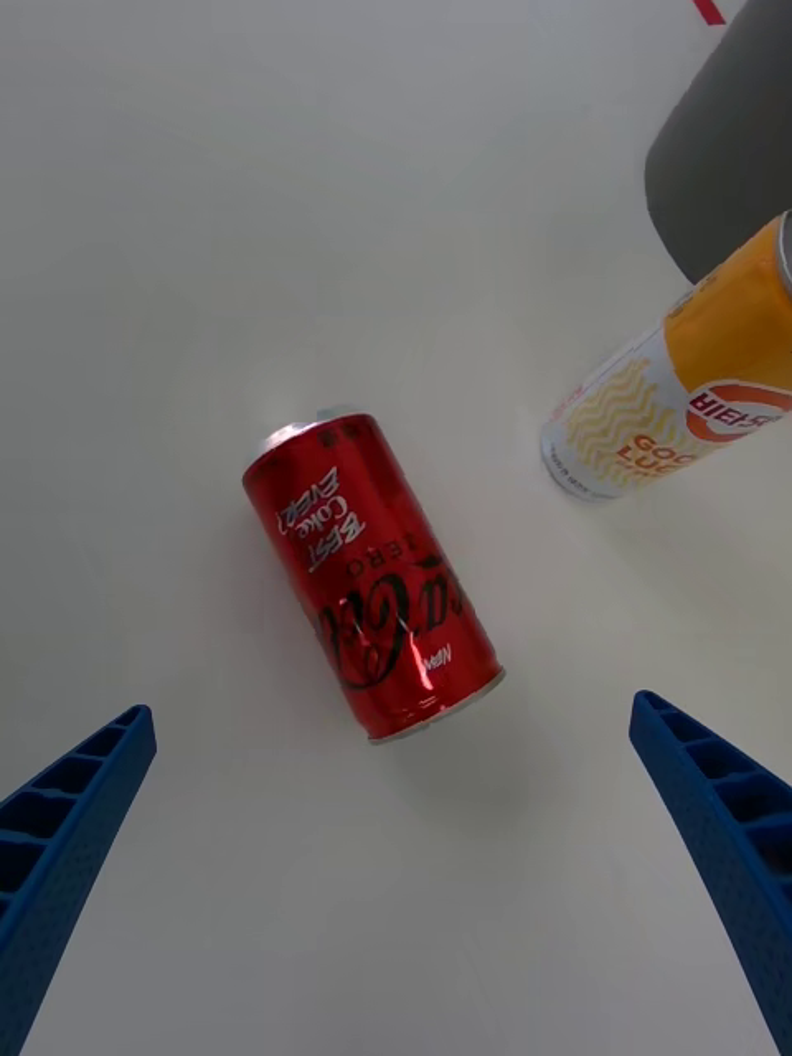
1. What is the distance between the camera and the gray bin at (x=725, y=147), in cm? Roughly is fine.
About 31 centimeters
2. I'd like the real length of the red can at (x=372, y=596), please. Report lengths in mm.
About 102 millimeters
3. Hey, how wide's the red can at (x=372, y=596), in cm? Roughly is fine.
About 5 centimeters
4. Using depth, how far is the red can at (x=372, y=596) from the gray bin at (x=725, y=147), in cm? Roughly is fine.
About 29 centimeters
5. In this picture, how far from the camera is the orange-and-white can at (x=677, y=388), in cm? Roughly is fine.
About 21 centimeters
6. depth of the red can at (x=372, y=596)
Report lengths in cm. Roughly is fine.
About 20 centimeters
